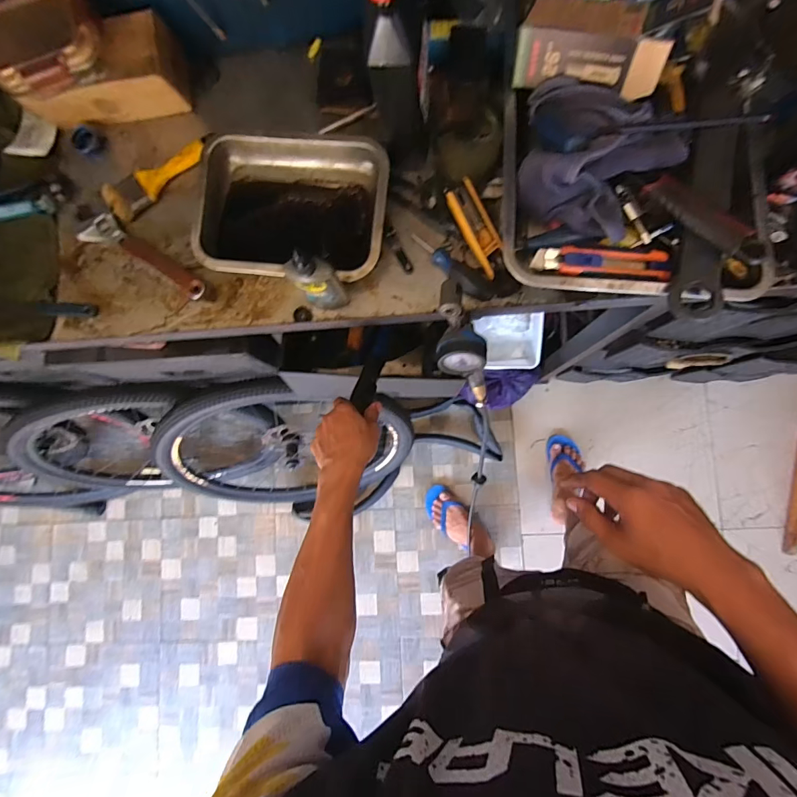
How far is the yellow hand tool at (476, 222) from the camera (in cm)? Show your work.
Opposite edges: (448, 189), (493, 279)
Actual size parallel to the image plane ≈ 12.9 cm
Size in the image = √((493 − 448)² + (279 − 189)²) = 101 px
Focal length ≈ 430 px
Distance = focal length × actual size / size in the image = 430 × 12.9 / 101 = 54.9 cm
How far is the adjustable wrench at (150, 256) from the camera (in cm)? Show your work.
Opposite edges: (83, 222), (207, 287)
Actual size parallel to the image plane ≈ 19.9 cm
Size in the image = √((207 − 83)² + (287 − 222)²) = 140 px
Distance = focal length × actual size / size in the image = 430 × 19.9 / 140 = 61.1 cm
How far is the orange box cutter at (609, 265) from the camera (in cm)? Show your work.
Opposite edges: (532, 257), (672, 266)
Actual size parallel to the image plane ≈ 14.8 cm
Size in the image = √((672 − 532)² + (266 − 257)²) = 140 px
Distance = focal length × actual size / size in the image = 430 × 14.8 / 140 = 45.5 cm
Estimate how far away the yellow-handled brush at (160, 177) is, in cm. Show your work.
Opposite edges: (101, 197), (205, 146)
Actual size parallel to the image plane ≈ 16.9 cm
Size in the image = √((205 − 101)² + (197 − 146)²) = 116 px
Distance = focal length × actual size / size in the image = 430 × 16.9 / 116 = 62.6 cm
